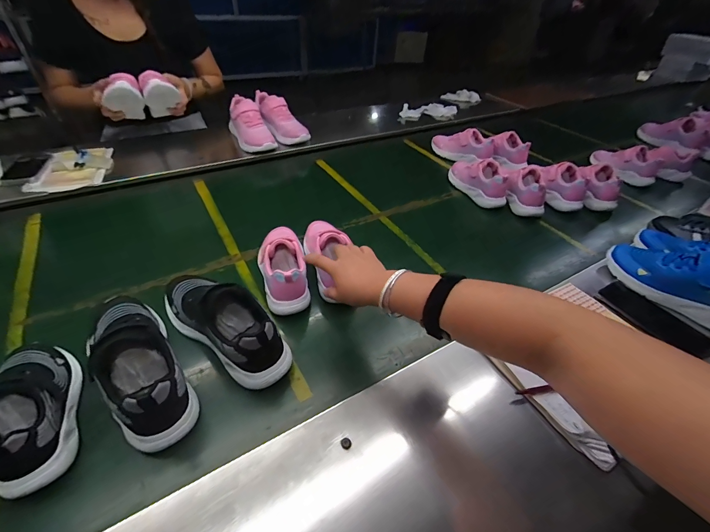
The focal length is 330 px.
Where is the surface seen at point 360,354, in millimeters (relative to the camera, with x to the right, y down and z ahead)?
(11, 168, 632)

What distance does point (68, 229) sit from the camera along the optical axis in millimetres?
847

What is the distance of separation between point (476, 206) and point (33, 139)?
66.92 inches

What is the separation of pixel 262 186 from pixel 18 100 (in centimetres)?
108.9

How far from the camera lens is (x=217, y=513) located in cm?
34.0

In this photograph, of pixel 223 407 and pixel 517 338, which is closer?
pixel 517 338

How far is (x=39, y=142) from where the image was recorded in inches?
53.02

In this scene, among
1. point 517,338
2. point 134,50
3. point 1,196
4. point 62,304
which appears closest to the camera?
point 517,338

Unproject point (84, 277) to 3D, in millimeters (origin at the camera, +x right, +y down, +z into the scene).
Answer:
(-714, 29, 877)

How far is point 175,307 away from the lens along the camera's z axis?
1.722 feet

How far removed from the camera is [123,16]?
886 millimetres

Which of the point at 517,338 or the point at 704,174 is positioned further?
the point at 704,174

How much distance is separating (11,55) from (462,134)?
5.213 feet

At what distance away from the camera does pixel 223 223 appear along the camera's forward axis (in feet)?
2.45

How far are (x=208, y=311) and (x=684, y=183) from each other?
54.85 inches

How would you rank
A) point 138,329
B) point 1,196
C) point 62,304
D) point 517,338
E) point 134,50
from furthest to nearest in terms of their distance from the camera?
point 134,50 → point 62,304 → point 1,196 → point 138,329 → point 517,338

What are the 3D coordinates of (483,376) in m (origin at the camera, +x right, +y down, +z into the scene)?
(0.184, 0.158, 0.475)

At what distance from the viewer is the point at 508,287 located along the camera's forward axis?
0.33 metres

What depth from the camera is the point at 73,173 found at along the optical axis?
80.1cm

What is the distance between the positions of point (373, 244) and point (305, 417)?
522 millimetres

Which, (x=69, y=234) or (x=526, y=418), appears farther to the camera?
(x=69, y=234)

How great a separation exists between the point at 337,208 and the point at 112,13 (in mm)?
777

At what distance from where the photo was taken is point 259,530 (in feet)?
1.09
